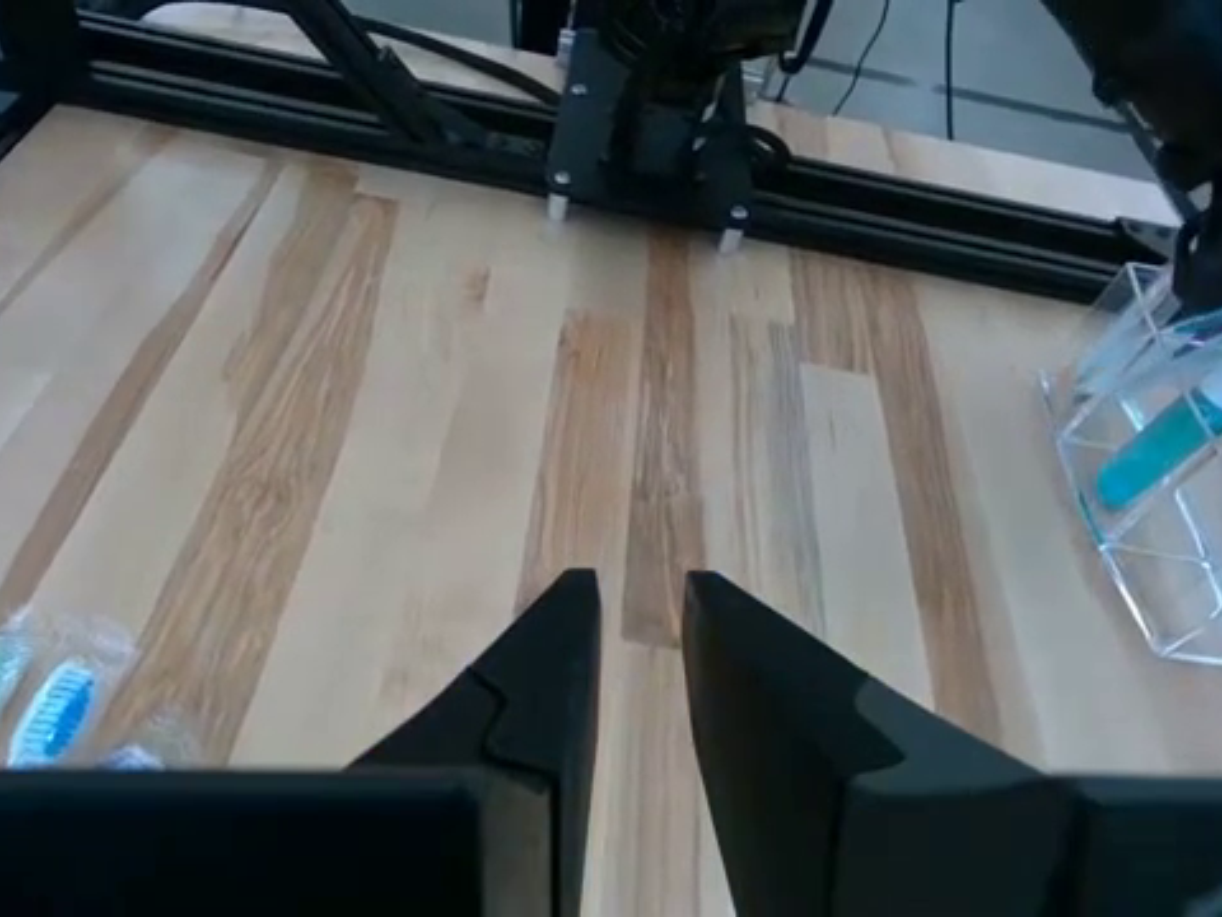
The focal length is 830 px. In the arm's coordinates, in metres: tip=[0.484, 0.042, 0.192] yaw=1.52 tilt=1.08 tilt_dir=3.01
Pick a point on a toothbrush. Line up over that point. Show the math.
Toothbrush: at (62, 701)
Where the gripper would land: below the picture
Error right in the picture ≈ -0.140 m
Error up in the picture ≈ 0.051 m
Picture right, in the arm's axes = (cos(yaw), sin(yaw)) = (cos(1.52), sin(1.52)) = (0.051, 0.999)
Picture up, in the arm's axes = (-sin(yaw), cos(yaw)) = (-0.999, 0.051)
Move = error right × picture right + error up × picture up = -0.140 × (0.051, 0.999) + 0.051 × (-0.999, 0.051) = (-0.058, -0.137) m
Target = tip + move = (0.484, 0.042) + (-0.058, -0.137) = (0.426, -0.095) m
Distance to move = √((-0.058)² + (-0.137)²) = 0.149 m
Lined up already (within 0.02 m)? 0.149 ≥ 0.02, so no
